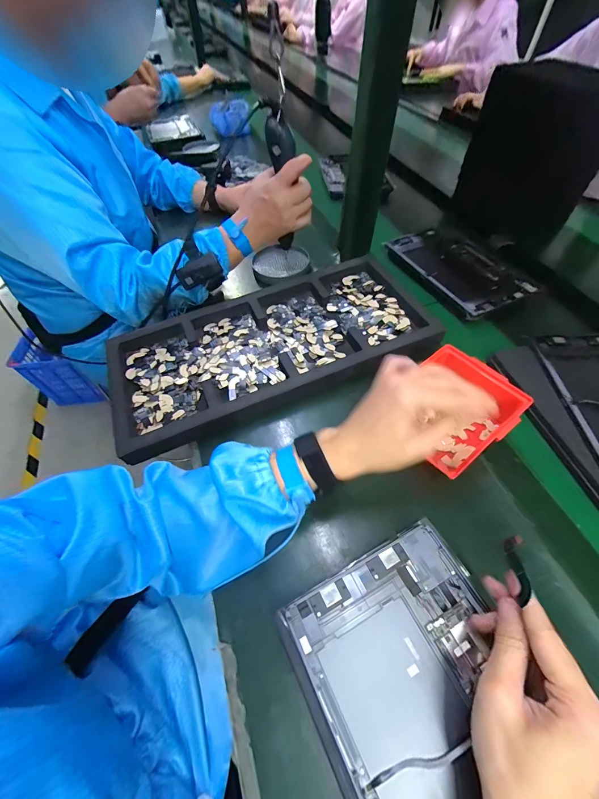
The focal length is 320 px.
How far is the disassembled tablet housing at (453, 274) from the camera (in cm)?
60.1
